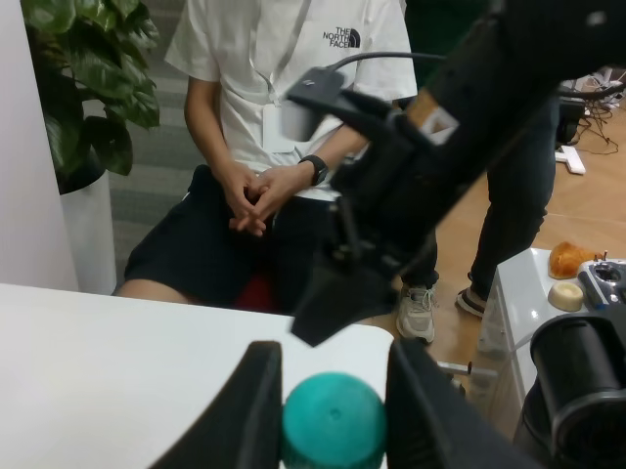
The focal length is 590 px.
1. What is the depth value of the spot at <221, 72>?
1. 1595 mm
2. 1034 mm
2
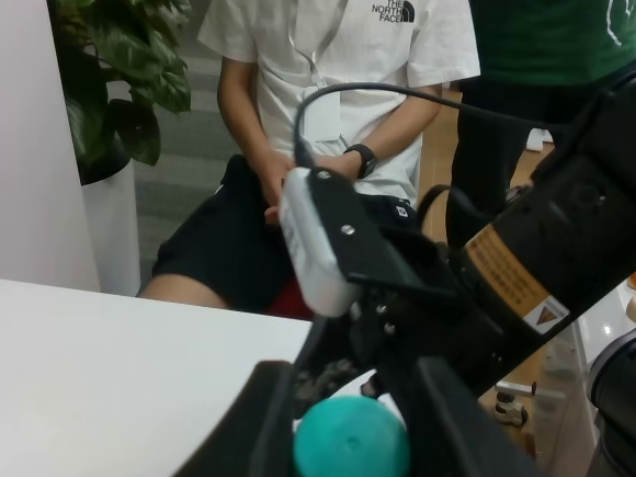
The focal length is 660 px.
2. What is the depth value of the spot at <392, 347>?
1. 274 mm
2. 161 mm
1
